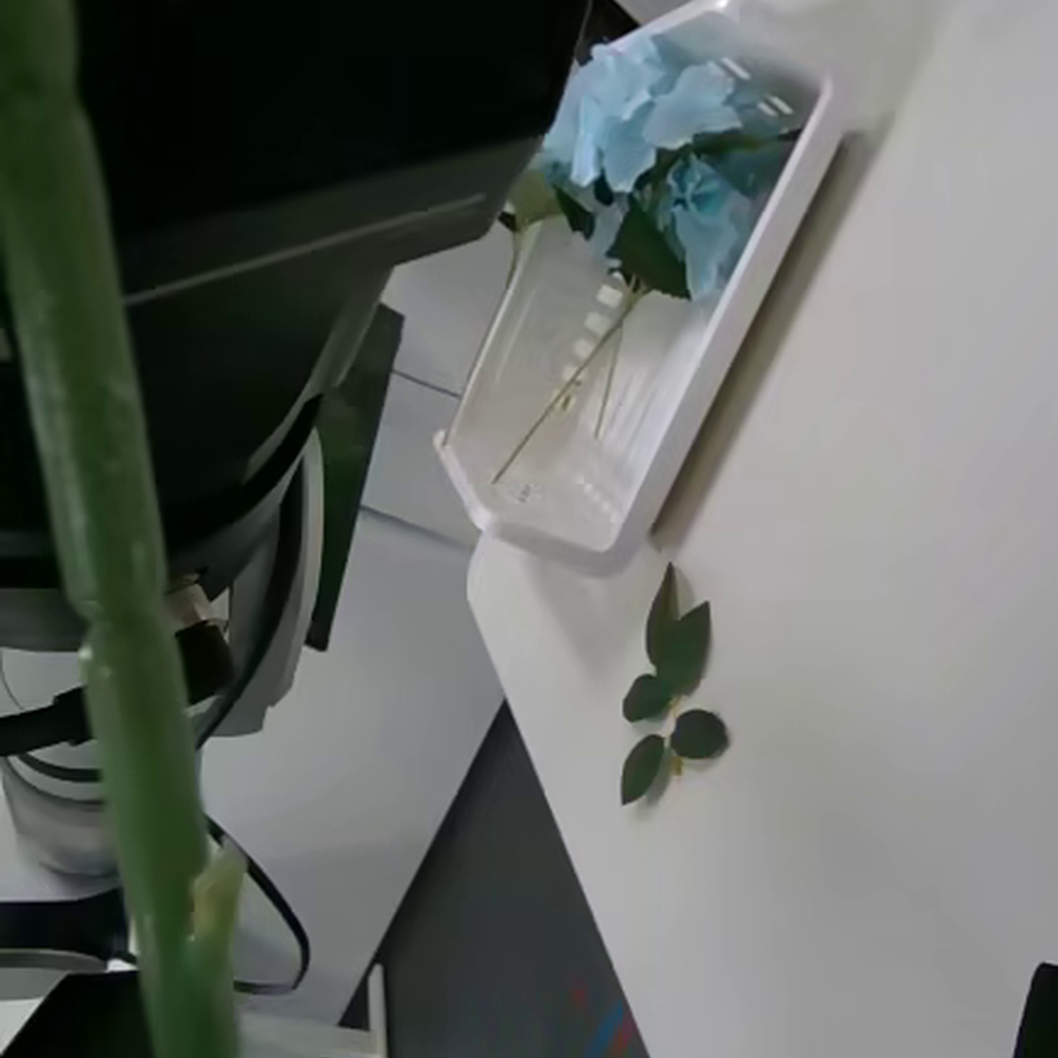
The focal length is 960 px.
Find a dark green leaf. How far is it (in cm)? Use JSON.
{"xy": [643, 762], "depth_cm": 55.8}
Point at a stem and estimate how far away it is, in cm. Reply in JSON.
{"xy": [54, 227], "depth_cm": 6.5}
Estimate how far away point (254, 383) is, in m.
0.12
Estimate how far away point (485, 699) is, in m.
2.85
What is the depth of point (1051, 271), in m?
0.41
